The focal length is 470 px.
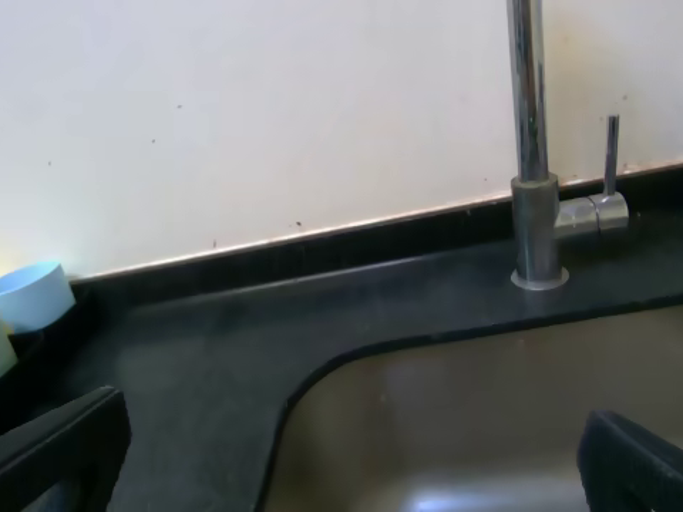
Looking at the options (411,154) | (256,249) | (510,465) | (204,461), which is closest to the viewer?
(204,461)

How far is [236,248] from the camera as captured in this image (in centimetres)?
51.6

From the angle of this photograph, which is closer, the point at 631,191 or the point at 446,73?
the point at 446,73

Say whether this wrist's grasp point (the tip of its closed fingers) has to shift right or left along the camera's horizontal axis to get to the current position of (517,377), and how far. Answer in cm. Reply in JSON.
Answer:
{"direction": "right", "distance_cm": 13.9}

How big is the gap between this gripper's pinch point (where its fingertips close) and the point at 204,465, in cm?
26.4

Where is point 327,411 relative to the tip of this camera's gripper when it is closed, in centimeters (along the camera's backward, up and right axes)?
(-26.8, -8.7, -1.3)

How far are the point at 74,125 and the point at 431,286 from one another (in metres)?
0.394

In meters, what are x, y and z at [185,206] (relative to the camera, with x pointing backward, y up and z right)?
(-0.506, 0.053, -0.167)

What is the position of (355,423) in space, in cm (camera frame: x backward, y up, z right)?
(-37.6, -13.6, 1.1)

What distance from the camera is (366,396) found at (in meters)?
0.378

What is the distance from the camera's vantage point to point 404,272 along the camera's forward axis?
475 mm

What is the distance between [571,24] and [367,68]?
0.623ft

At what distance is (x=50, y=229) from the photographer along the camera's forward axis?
0.530m

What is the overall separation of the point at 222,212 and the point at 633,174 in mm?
428

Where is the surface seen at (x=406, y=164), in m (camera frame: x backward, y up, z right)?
(-0.469, 0.092, 0.065)

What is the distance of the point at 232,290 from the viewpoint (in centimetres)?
52.9

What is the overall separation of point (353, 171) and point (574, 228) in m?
0.214

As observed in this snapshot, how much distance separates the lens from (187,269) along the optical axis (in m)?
0.522

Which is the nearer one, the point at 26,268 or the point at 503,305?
the point at 503,305

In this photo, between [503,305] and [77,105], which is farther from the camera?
[77,105]

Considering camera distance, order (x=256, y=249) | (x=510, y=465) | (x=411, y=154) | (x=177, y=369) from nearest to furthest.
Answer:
(x=510, y=465)
(x=177, y=369)
(x=411, y=154)
(x=256, y=249)

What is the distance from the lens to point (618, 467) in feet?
0.274

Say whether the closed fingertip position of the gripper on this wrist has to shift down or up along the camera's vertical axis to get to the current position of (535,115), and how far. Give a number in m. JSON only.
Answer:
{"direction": "up", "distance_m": 0.140}

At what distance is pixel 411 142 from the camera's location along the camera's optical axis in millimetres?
461

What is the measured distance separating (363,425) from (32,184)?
0.433 metres

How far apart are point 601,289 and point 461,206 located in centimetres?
15.5

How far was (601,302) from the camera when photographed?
0.359 meters
